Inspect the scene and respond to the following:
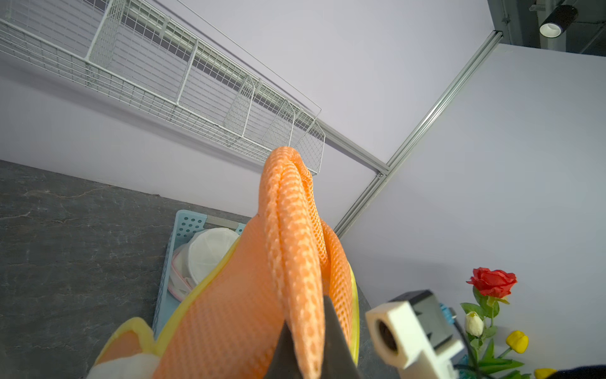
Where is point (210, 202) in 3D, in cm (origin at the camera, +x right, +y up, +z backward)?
(-30.0, -4.7, -66.9)

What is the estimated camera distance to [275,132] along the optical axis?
1.985 feet

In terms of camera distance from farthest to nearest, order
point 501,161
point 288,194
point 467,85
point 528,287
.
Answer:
1. point 467,85
2. point 501,161
3. point 528,287
4. point 288,194

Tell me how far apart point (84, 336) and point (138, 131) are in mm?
379

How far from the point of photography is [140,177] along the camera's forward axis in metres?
0.549

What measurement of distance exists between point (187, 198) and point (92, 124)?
0.258 meters

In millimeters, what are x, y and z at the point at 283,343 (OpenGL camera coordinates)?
(-7, -46, -67)

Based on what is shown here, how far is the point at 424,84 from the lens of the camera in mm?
721

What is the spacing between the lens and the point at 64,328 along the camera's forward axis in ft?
0.988

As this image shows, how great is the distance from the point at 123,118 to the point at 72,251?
26.6 centimetres

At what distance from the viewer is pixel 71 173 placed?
487 mm

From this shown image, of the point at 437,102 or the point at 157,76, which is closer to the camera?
the point at 157,76

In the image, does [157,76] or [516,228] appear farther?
[516,228]

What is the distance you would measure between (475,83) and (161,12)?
36.59 inches

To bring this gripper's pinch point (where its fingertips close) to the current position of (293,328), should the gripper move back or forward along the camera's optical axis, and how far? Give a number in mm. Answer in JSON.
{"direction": "back", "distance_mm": 33}

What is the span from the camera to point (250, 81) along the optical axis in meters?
0.499

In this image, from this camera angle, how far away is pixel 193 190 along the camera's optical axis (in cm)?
62.4

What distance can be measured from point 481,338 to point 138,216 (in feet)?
2.681

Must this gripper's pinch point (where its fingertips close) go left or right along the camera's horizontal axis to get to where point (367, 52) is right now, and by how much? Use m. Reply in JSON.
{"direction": "right", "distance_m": 0.166}

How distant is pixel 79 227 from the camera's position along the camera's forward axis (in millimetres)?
407

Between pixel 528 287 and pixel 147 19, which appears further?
pixel 528 287

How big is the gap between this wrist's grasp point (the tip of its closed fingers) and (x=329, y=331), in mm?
26

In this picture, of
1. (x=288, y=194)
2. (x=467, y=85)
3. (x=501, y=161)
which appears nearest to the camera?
(x=288, y=194)

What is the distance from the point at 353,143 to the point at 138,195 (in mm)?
639

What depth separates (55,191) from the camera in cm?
42.8

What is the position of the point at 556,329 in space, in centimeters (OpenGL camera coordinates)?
(57.1, -30.4, -48.2)

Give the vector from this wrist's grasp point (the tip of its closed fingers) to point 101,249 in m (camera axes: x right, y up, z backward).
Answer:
(-0.386, -0.060, -0.306)
